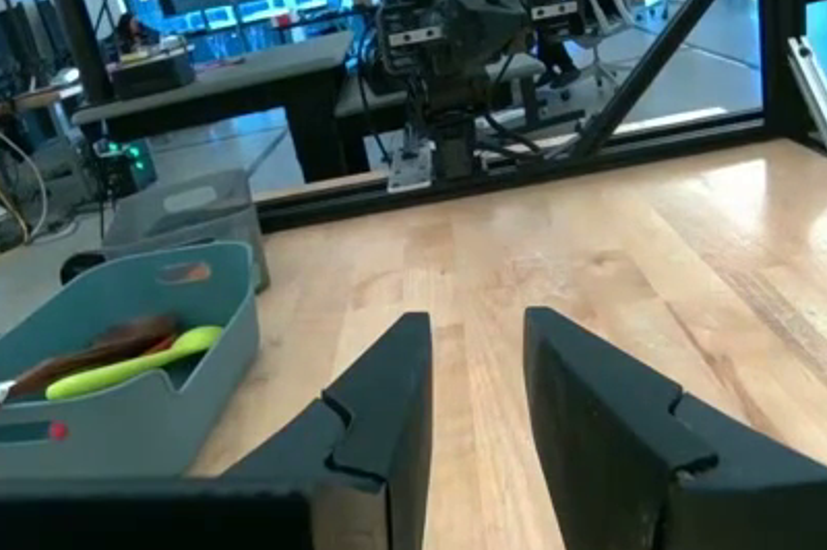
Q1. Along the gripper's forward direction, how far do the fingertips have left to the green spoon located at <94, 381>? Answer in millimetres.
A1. Looks like 217 millimetres.

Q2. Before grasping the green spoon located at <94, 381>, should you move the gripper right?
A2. no

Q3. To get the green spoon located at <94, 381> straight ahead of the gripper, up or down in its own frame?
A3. It's down.

